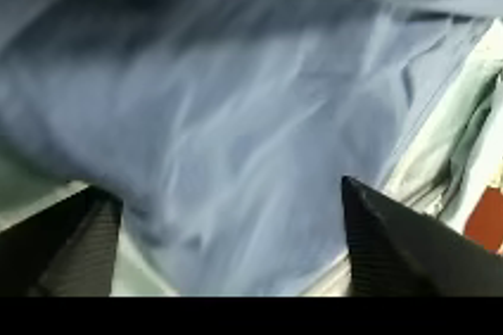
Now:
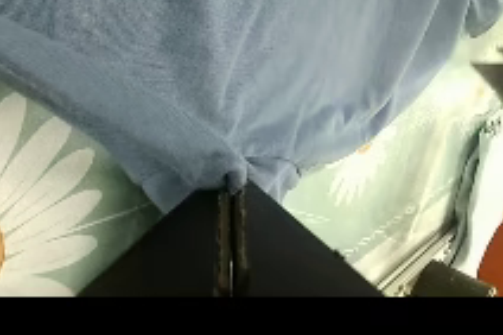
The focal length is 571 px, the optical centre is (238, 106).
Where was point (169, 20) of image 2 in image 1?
out of view
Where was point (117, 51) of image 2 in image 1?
out of view
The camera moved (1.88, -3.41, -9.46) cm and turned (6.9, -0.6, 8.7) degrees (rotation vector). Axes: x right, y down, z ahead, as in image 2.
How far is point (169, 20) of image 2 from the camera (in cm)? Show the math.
In image 1: out of view, so can't triangulate
Depth by eye ≈ 22.2 cm
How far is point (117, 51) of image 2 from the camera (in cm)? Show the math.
In image 1: out of view, so can't triangulate
Depth by eye ≈ 20.7 cm
